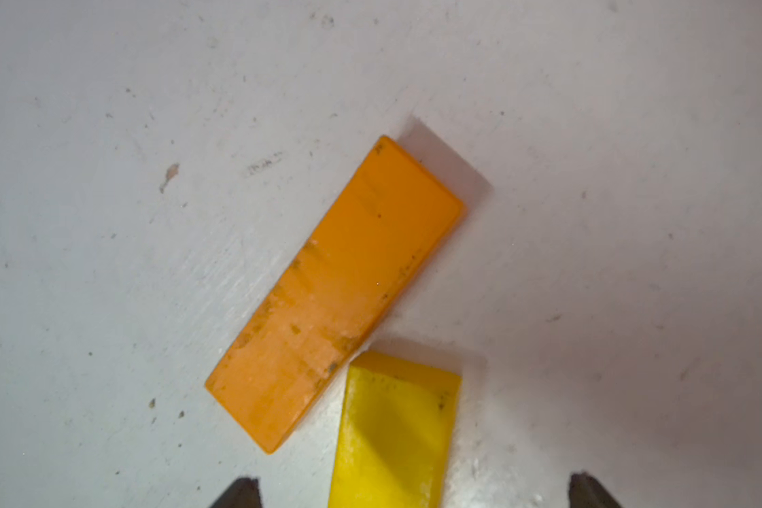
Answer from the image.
- length (the orange block): 8.7 centimetres
- the orange block depth estimate: 12.5 centimetres
- the orange block measured width: 2.9 centimetres
